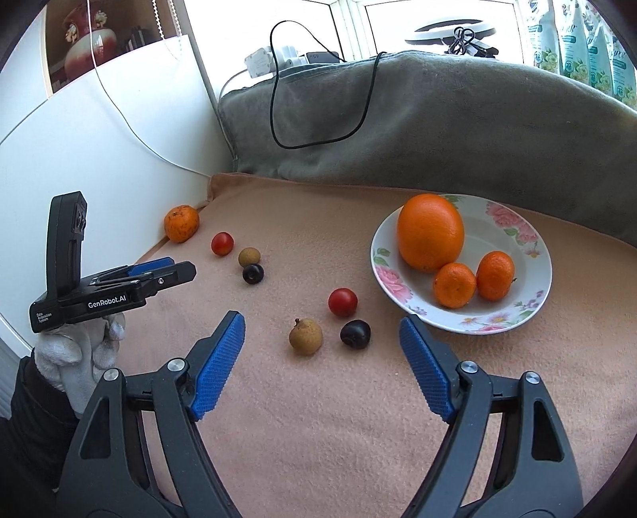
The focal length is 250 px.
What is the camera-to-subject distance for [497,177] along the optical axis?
224mm

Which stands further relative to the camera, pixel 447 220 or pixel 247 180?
pixel 247 180

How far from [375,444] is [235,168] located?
512 millimetres

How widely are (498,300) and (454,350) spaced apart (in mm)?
60

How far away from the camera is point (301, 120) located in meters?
0.321

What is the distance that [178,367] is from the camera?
0.068m

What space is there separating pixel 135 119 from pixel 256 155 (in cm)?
25.9

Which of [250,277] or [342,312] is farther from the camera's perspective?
[250,277]

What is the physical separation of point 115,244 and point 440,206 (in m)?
0.499

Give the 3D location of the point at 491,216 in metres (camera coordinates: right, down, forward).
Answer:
(0.191, -0.040, 0.222)

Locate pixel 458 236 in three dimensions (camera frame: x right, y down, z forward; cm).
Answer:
(11.8, -1.4, 18.4)

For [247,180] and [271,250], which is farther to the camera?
[247,180]

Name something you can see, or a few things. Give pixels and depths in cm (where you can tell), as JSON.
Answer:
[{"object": "flowered plate", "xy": [494, 233], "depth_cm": 21.6}, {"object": "white wall", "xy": [100, 159]}]

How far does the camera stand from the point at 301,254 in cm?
29.0

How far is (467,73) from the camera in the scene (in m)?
0.167

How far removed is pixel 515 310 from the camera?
0.141 m

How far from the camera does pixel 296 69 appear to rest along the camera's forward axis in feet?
0.871

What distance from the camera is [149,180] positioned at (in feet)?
1.203
